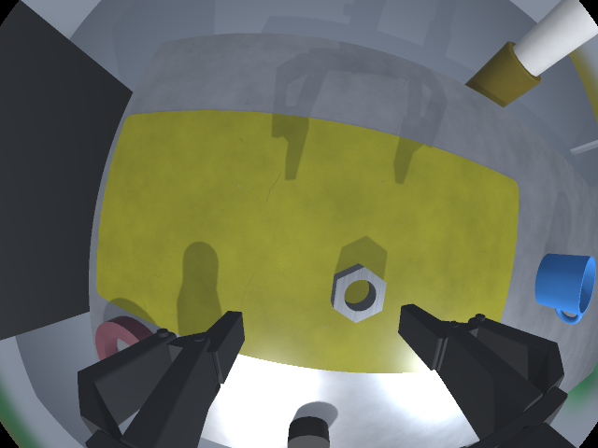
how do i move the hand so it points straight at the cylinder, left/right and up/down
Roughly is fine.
0 centimetres left and 15 centimetres down.
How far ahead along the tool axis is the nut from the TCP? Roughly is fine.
About 7 centimetres.
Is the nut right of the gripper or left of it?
Right.
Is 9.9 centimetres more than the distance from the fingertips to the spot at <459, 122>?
No.
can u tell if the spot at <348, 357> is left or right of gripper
Right.
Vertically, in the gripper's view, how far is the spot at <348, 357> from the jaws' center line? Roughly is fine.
7 centimetres down.
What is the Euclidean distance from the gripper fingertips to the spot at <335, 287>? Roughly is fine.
About 6 centimetres.
